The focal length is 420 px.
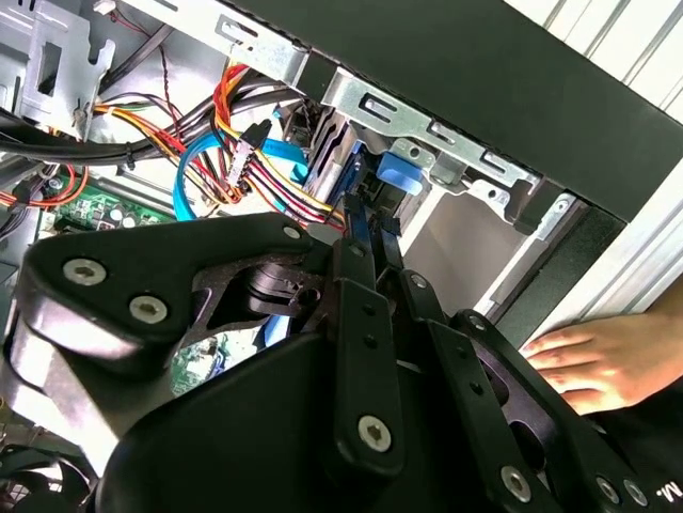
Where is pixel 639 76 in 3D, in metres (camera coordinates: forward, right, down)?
(0.309, 0.222, -0.131)

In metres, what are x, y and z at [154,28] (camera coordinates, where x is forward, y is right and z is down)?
(0.261, -0.116, -0.141)

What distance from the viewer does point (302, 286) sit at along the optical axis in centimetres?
11.2

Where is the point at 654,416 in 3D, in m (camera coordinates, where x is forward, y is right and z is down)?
(0.455, 0.343, 0.176)

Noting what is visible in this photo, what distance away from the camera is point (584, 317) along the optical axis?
414 millimetres

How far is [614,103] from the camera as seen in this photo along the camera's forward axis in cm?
13.6

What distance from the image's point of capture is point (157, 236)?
8.4 centimetres

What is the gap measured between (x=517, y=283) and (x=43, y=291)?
16.1cm

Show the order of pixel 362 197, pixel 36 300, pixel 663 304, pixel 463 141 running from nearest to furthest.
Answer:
pixel 36 300
pixel 463 141
pixel 362 197
pixel 663 304

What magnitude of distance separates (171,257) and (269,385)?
3.1 centimetres

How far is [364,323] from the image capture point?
0.088 meters

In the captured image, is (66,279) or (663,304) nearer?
(66,279)

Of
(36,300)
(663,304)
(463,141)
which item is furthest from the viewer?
(663,304)

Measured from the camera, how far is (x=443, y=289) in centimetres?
25.1

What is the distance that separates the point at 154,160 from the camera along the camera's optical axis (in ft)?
0.987

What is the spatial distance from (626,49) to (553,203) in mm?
229

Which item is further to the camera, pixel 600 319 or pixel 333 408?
pixel 600 319

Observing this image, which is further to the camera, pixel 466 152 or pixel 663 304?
pixel 663 304

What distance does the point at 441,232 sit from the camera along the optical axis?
28.2 centimetres

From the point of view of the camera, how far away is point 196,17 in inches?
4.73

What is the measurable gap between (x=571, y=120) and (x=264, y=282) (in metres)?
0.113

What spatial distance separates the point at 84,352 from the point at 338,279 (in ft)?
0.183
